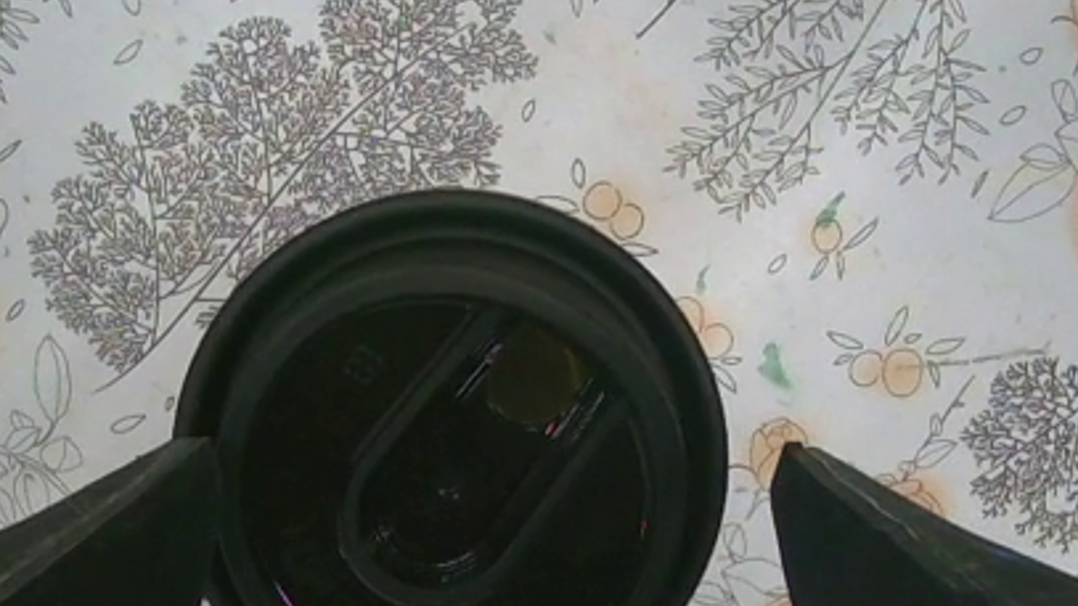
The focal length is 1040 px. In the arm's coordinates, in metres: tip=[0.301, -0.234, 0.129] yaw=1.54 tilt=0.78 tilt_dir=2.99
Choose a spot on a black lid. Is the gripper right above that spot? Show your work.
Black lid: pixel (459, 406)
Going straight down, the gripper lands at: (488, 451)
Error right in the picture ≈ -0.005 m
Error up in the picture ≈ 0.008 m
Picture right, in the arm's axes = (cos(yaw), sin(yaw)) = (cos(1.54), sin(1.54)) = (0.031, 1.000)
Picture up, in the arm's axes = (-sin(yaw), cos(yaw)) = (-1.000, 0.031)
Move = error right × picture right + error up × picture up = -0.005 × (0.031, 1.000) + 0.008 × (-1.000, 0.031) = (-0.008, -0.005) m
Goal = tip + move = (0.301, -0.234) + (-0.008, -0.005) = (0.293, -0.239) m
Length of the move = √((-0.008)² + (-0.005)²) = 0.009 m
Lined up (within 0.02 m)? 0.009 < 0.02, so yes
